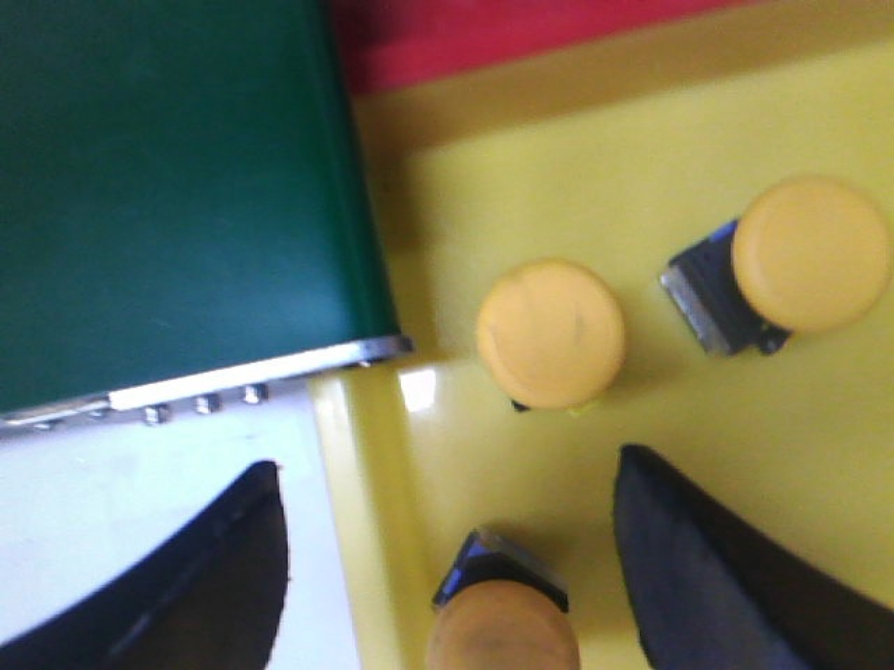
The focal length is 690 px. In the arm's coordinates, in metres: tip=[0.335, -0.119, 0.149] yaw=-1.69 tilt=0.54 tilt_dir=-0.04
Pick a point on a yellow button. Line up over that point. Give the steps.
Yellow button: at (812, 243)
Where the gripper would land: (477, 472)
Error right in the image: about 0.088 m
Error up in the image: about 0.059 m
Image right, in the arm's axes = (cos(yaw), sin(yaw)) = (cos(-1.69), sin(-1.69)) = (-0.119, -0.993)
Image up, in the arm's axes = (-sin(yaw), cos(yaw)) = (0.993, -0.119)
Move = error right * image right + error up * image up = 0.088 * (-0.119, -0.993) + 0.059 * (0.993, -0.119) = (0.048, -0.094) m
New position = tip + move = (0.335, -0.119) + (0.048, -0.094) = (0.383, -0.213) m
Length of the move = sqrt(0.048^2 + (-0.094)^2) = 0.106 m
Lined up already (within 0.02 m)? 0.106 >= 0.02, so no
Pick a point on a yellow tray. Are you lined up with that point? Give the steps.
Yellow tray: at (606, 152)
Where the gripper would land: (477, 472)
Error right in the image: about 0.052 m
Error up in the image: about 0.116 m
Image right, in the arm's axes = (cos(yaw), sin(yaw)) = (cos(-1.69), sin(-1.69)) = (-0.119, -0.993)
Image up, in the arm's axes = (-sin(yaw), cos(yaw)) = (0.993, -0.119)
Move = error right * image right + error up * image up = 0.052 * (-0.119, -0.993) + 0.116 * (0.993, -0.119) = (0.109, -0.065) m
New position = tip + move = (0.335, -0.119) + (0.109, -0.065) = (0.444, -0.184) m
Length of the move = sqrt(0.109^2 + (-0.065)^2) = 0.127 m
Lined up (within 0.02 m)? 0.127 >= 0.02, so no
